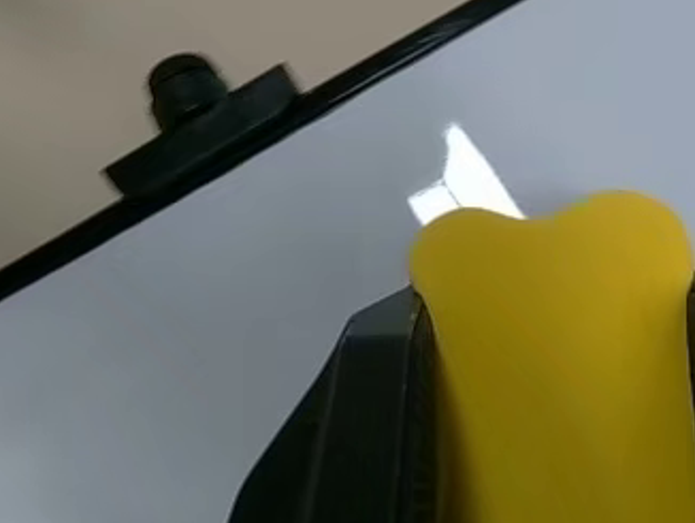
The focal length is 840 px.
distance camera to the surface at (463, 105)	120 millimeters
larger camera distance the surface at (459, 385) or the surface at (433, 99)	The surface at (433, 99)
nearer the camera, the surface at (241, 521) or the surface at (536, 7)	The surface at (241, 521)
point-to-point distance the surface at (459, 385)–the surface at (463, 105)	47 millimeters
